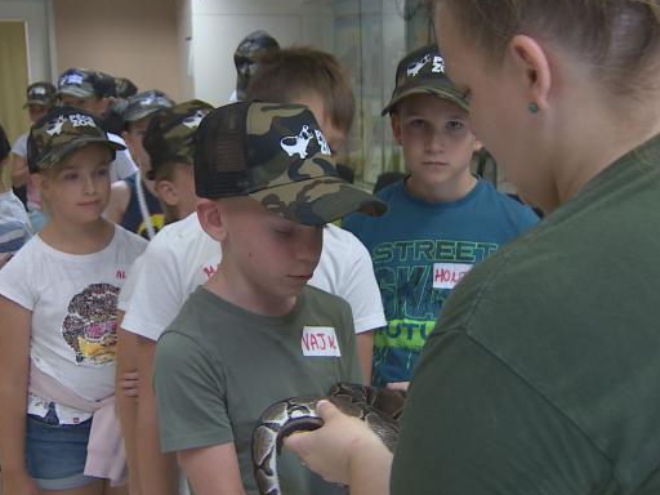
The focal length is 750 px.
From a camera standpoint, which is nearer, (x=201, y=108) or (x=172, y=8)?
(x=201, y=108)

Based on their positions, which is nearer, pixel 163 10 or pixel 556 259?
pixel 556 259

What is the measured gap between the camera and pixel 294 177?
56.3 inches

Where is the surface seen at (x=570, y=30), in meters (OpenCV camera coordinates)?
(0.24, -0.22, 0.76)

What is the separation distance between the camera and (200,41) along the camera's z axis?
23.8 ft

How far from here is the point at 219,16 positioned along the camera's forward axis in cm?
727

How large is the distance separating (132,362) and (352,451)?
42.3 inches

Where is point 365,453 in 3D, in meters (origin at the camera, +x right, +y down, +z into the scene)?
(0.05, 0.28, 1.03)

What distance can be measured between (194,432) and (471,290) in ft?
2.53

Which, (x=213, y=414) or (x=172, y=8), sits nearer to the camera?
(x=213, y=414)

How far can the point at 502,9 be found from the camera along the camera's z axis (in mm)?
783

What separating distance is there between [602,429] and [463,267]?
1491 mm

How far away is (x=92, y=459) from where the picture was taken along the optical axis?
2153 millimetres

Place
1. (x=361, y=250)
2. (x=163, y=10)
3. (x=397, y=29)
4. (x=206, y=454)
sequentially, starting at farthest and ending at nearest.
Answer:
(x=163, y=10)
(x=397, y=29)
(x=361, y=250)
(x=206, y=454)

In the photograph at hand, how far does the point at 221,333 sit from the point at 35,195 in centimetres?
351

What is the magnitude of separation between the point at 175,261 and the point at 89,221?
0.59 meters

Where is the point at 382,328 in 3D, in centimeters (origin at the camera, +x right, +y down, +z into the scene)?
(15, 22, 209)

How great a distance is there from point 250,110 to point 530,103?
768 millimetres

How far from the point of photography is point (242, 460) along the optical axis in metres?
1.41

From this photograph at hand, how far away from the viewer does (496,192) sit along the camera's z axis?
230 centimetres

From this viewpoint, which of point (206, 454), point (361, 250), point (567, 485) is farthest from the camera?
point (361, 250)

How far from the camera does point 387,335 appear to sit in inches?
84.0

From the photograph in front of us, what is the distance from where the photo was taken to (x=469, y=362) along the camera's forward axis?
70 centimetres
